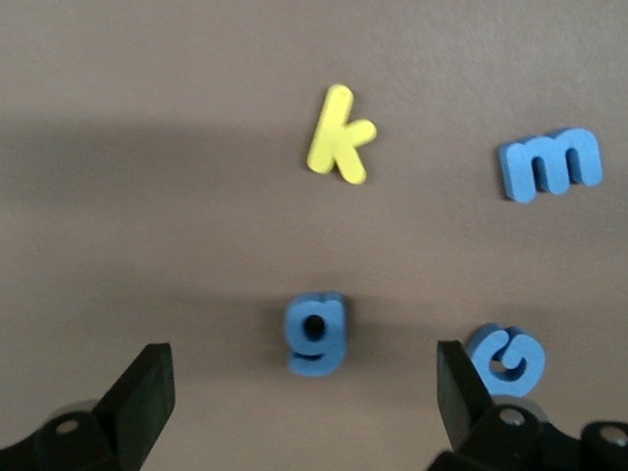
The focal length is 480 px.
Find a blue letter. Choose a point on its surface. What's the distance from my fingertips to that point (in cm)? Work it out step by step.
Where the fingertips would meet: at (305, 352), depth ≈ 16.4 cm
Blue letter: at (316, 315), depth ≈ 19.7 cm
Forward = object depth - fingertip depth = 19.7 - 16.4 = 3.3 cm
Right of the fingertips ≈ 0.2 cm
Down from the fingertips ≈ -0.3 cm
Total distance = sqrt(forward^2 + right^2 + down^2) = sqrt(3.3^2 + 0.2^2 + (-0.3)^2) = 3.3 cm
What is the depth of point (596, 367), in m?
0.210
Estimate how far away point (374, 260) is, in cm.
19.9
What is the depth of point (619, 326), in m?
0.208
